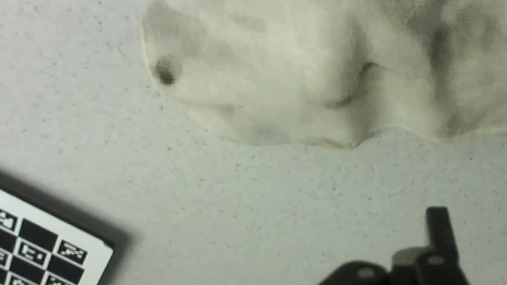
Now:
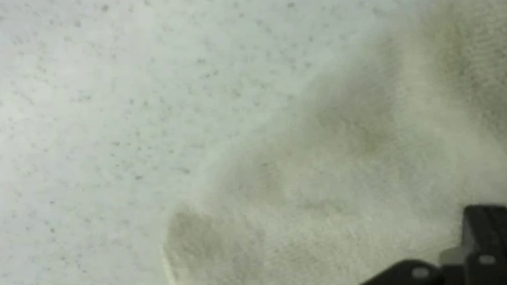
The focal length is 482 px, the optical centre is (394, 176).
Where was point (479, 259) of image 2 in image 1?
on the gripper
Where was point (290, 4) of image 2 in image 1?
out of view
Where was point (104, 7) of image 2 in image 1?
out of view
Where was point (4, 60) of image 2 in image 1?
out of view
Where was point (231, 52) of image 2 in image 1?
out of view
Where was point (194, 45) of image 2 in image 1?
out of view
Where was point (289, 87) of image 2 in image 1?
out of view
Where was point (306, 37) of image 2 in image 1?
out of view
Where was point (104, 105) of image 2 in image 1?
out of view
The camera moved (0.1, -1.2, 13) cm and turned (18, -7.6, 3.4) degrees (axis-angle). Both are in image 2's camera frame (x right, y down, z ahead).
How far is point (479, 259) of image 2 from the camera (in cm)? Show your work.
Match in image 1: it moves with the camera, so can't triangulate
Depth ≈ 12.8 cm
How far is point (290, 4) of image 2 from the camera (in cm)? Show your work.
Match in image 1: out of view, so can't triangulate
Depth ≈ 15.7 cm
